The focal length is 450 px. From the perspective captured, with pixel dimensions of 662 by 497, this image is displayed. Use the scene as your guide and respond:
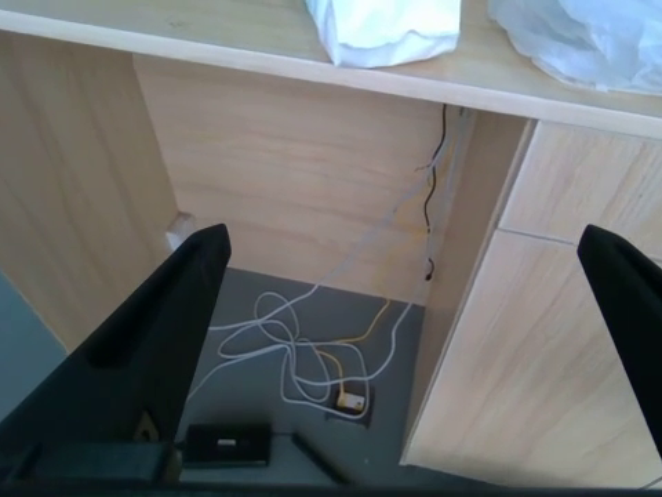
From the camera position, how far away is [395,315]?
123.6cm

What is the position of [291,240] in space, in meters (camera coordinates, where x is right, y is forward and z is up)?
(-0.098, 1.218, 0.020)

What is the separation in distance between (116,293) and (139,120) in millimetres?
386

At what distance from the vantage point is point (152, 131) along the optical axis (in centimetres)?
106.4

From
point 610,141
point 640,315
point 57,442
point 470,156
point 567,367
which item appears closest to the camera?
point 57,442

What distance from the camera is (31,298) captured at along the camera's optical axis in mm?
875

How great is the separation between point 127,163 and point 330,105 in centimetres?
45.1

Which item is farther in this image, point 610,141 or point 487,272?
point 487,272

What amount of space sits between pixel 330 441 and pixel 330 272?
1.432ft

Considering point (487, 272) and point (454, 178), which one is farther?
point (454, 178)

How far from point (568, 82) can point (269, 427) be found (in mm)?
951

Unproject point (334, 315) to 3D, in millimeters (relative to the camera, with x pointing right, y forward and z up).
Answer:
(14, 1248, -182)

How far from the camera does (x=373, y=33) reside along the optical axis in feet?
1.11

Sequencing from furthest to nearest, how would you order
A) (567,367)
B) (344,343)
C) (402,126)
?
(344,343) > (402,126) > (567,367)

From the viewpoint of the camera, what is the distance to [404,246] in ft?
3.63

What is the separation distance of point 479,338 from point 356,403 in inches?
23.52

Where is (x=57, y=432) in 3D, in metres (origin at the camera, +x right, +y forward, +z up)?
(-0.041, 0.072, -0.028)

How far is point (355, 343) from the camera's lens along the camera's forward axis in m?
1.20

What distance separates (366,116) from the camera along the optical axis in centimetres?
89.5

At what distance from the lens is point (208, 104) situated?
97.7 centimetres

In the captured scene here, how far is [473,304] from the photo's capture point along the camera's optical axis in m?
0.53

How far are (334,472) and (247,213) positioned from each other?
25.63 inches

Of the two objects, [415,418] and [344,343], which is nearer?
[415,418]
